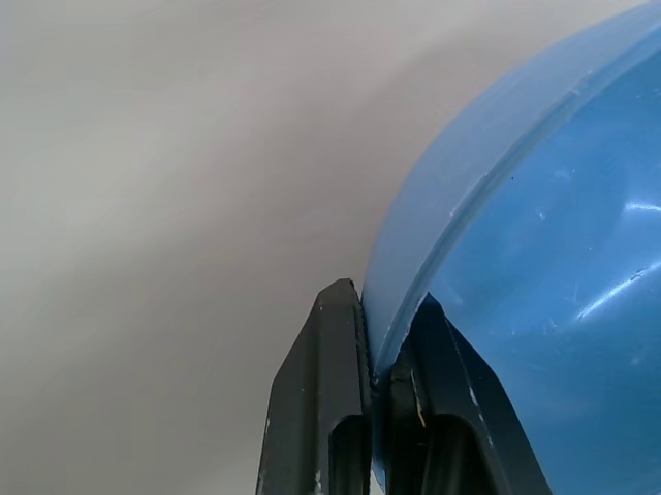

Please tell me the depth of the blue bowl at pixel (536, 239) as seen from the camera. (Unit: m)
0.122 m
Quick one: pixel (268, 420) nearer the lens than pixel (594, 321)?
yes
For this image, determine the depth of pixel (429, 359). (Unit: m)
0.065 m
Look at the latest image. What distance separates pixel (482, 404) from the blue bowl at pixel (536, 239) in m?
0.078 m
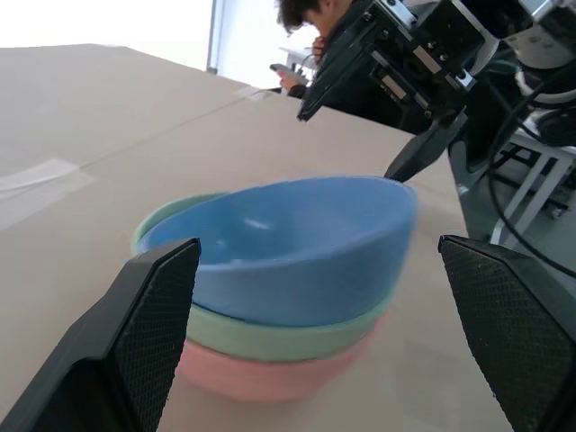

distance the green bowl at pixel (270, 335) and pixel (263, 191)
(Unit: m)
0.097 m
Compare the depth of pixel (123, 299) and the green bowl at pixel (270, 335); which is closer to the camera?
pixel (123, 299)
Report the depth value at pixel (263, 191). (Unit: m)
0.214 m
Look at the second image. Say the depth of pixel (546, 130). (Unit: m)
0.306 m
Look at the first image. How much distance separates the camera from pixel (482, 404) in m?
0.061 m
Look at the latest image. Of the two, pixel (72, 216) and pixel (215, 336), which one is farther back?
pixel (72, 216)
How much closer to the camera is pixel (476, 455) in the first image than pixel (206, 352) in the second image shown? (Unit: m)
0.097 m
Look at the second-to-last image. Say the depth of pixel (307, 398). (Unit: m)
0.061 m
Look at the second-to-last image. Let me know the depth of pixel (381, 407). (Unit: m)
0.066 m
